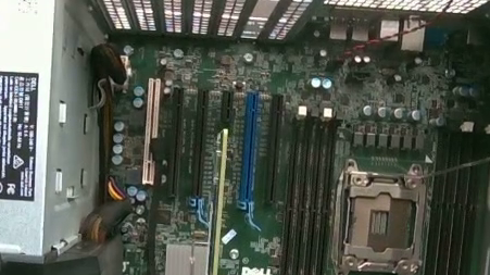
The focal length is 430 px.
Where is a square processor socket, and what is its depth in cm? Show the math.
Location: (380, 208)
Edge pixels: (375, 271), (382, 174)
Apparent span = √((382 - 375)² + (271 - 174)²) = 97 px
Real span ≈ 8.2 cm
Depth = focal length · real span / apparent span = 430 · 8.2 / 97 = 36.4 cm
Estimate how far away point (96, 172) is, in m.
0.349
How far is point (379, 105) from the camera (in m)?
0.359
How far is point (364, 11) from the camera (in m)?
0.322
